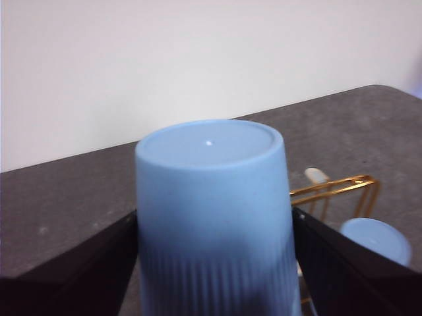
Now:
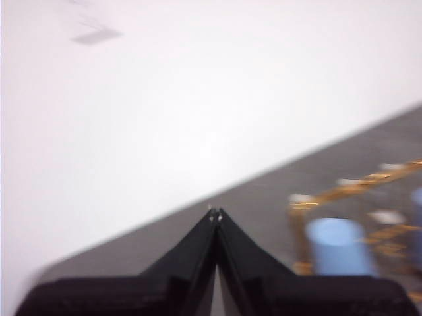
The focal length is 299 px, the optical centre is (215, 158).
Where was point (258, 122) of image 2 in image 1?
[178, 81]
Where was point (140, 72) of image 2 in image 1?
out of view
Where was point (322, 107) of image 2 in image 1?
[260, 79]
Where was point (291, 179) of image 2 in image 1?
hidden
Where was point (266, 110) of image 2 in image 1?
[190, 66]
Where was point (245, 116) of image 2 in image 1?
[161, 69]
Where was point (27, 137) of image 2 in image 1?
out of view
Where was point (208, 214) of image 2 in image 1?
on the gripper
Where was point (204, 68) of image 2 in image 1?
out of view
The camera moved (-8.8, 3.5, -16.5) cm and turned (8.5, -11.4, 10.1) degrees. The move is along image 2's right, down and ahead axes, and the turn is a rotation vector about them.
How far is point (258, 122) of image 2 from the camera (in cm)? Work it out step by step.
Match in image 1: (178, 81)
Lens distortion: small
Corrected for the turn = (178, 81) rotated by (-8.5, 11.4, -10.1) degrees = (229, 129)
Shift in x = 229 - 258 = -29 px
Pixels from centre = 229 - 215 = 14 px
Depth = (focal length × move right - pixels from centre × move ahead) / shift = (299 × (-8.8) - 14 × (-16.5)) / (-29) = (-2631.2 - (-231)) / (-29) = -2400.2 / (-29) = 82.8 cm
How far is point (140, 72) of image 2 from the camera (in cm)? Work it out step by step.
Match in image 1: out of view, so can't triangulate
Estimated depth ≈ 68.4 cm
